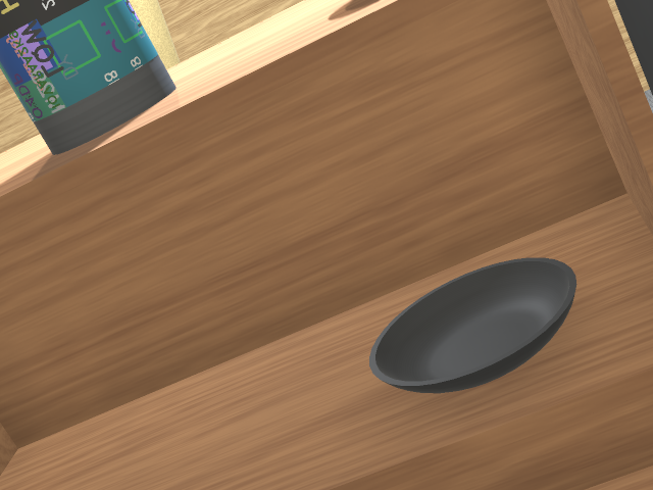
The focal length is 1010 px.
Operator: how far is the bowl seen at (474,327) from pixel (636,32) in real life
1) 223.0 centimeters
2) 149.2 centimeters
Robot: 1
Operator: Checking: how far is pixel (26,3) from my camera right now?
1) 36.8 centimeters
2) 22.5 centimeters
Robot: 1
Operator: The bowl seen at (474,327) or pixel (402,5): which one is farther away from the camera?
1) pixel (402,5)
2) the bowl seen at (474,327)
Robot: 2
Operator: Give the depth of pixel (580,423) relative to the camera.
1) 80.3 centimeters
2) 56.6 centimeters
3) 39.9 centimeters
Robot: 2
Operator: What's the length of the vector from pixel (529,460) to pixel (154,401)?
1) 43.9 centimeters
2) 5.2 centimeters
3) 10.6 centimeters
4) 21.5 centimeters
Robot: 4
